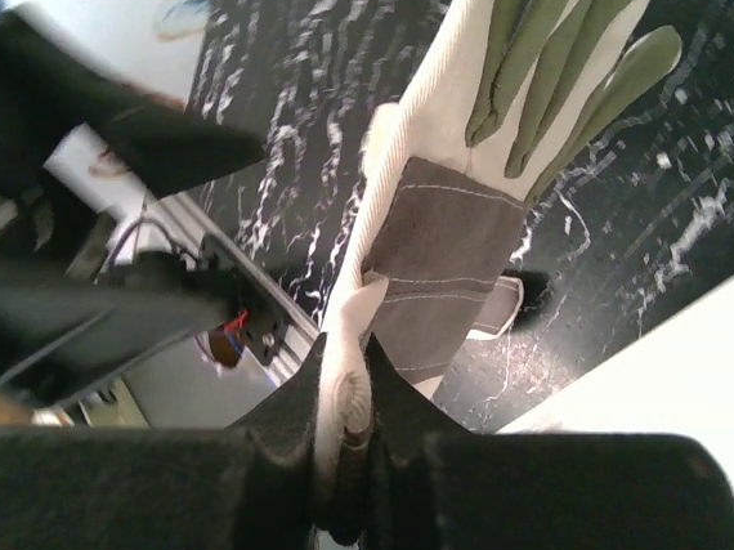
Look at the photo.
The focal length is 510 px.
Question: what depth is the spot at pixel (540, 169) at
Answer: 16.5 cm

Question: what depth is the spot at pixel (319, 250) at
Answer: 50.4 cm

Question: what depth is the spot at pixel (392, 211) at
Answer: 12.0 cm

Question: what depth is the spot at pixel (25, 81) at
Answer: 21.3 cm

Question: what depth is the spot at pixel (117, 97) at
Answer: 22.1 cm

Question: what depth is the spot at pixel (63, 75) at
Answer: 21.3 cm

